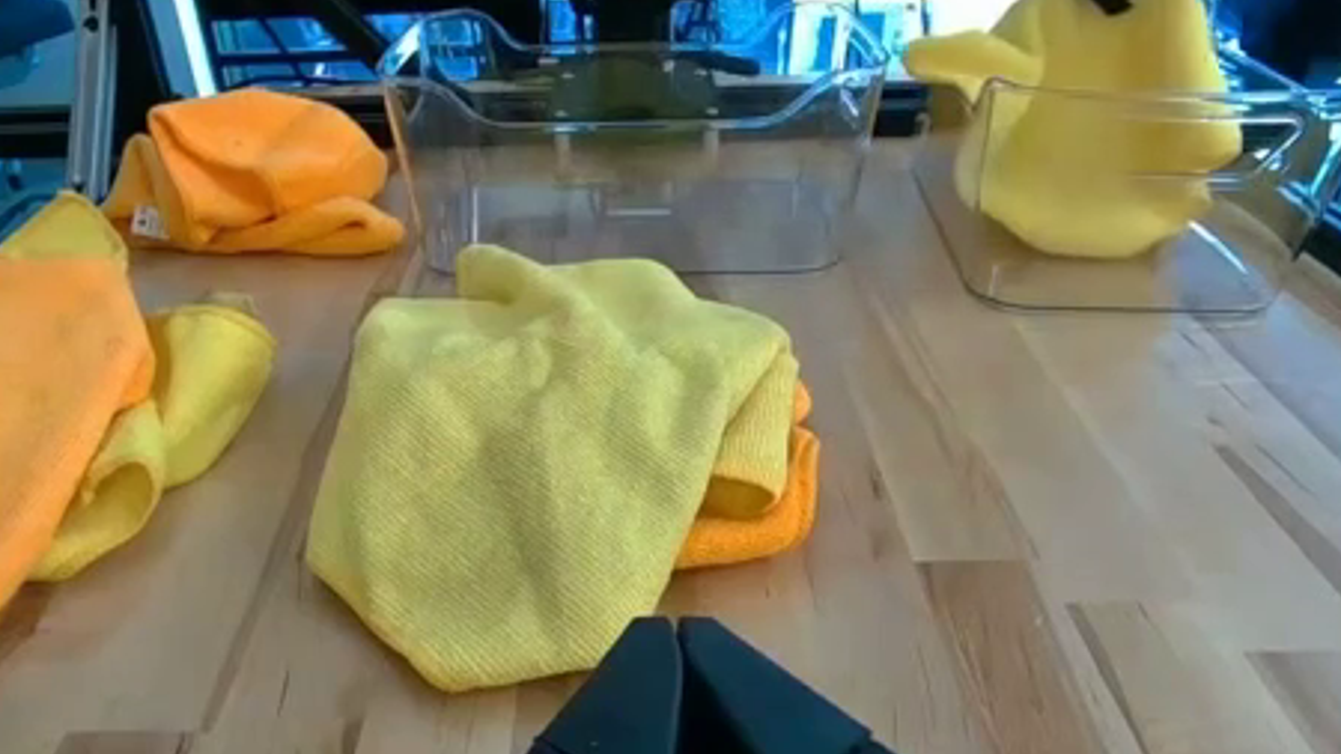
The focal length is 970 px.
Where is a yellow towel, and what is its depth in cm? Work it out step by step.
Position in the image: (1062, 147)
Endpoints: (958, 169), (1214, 63)
Apparent size = √((1214 - 958)² + (169 - 63)²) = 277 px
True size ≈ 13.5 cm
Distance from the camera = focal length × true size / apparent size = 970 × 13.5 / 277 = 47.3 cm
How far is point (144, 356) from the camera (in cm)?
37.9
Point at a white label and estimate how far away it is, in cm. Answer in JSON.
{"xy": [147, 222], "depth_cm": 56.9}
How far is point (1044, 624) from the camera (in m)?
0.311
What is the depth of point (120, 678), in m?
0.303
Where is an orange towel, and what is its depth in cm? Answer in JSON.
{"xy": [254, 174], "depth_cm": 54.9}
